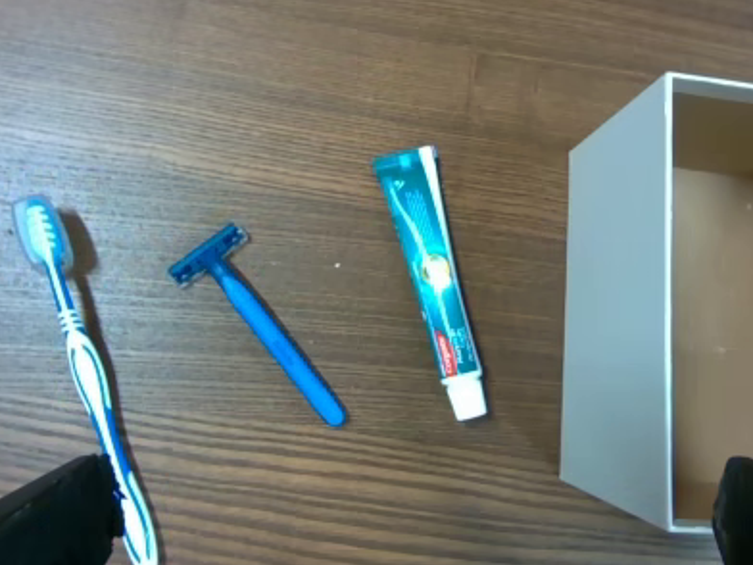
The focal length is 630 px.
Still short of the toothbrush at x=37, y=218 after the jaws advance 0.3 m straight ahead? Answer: No
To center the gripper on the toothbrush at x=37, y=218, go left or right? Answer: left
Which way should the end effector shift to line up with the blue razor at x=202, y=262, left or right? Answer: left
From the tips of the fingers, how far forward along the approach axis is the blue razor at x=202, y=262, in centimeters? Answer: 20.6
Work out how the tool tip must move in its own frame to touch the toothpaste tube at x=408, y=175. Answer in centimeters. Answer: left: 0.6, then down: 3.1, then forward: 25.0
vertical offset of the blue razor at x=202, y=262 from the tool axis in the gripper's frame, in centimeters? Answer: down: 6.1
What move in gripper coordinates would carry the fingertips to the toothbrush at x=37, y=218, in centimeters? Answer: left: 17.6, then down: 3.3, then forward: 19.6
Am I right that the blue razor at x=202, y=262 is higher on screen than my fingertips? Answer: Yes
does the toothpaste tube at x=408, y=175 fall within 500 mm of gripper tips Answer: Yes
